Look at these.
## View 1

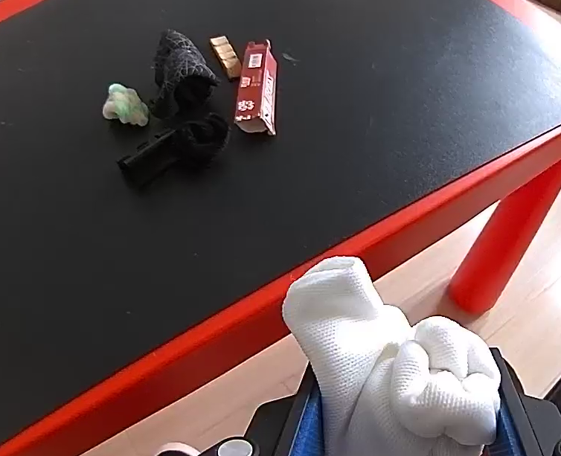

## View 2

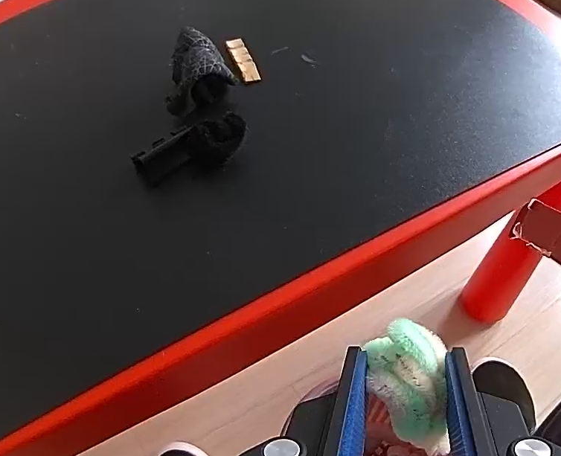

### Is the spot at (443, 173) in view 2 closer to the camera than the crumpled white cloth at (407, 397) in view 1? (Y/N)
N

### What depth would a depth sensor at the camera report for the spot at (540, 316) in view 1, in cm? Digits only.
69.2

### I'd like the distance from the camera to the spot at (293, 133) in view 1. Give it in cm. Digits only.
28.2

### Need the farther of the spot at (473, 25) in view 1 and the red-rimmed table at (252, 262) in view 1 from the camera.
spot at (473, 25) in view 1

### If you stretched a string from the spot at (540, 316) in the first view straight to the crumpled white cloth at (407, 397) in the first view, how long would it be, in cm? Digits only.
74.8

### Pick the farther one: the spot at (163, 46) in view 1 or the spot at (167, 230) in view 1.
spot at (163, 46) in view 1

